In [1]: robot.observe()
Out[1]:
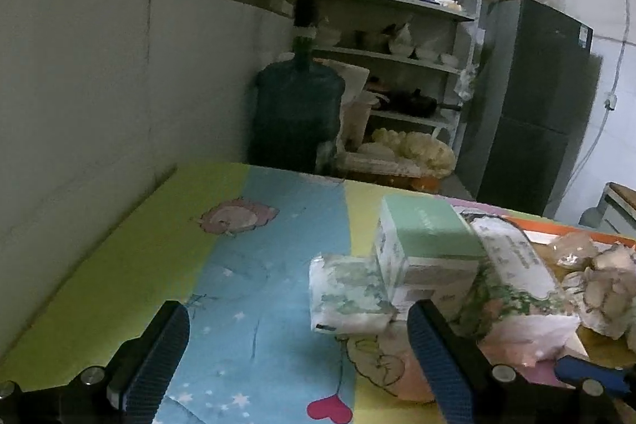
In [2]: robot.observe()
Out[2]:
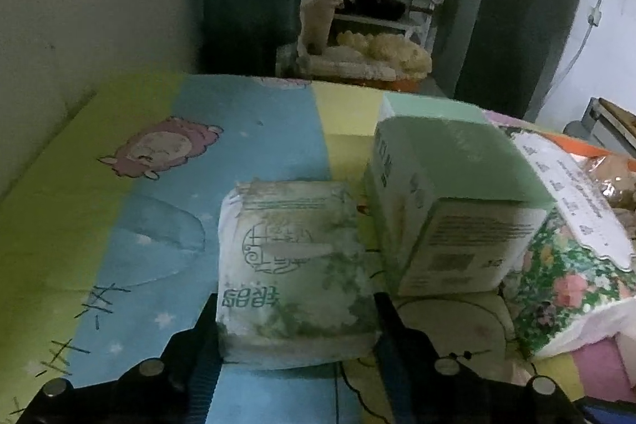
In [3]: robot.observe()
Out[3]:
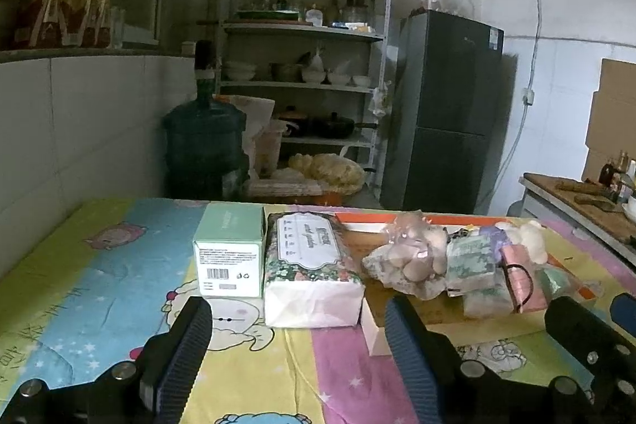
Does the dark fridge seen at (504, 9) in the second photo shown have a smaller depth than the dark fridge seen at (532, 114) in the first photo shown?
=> yes
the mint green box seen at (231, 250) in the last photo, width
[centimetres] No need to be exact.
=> 6 cm
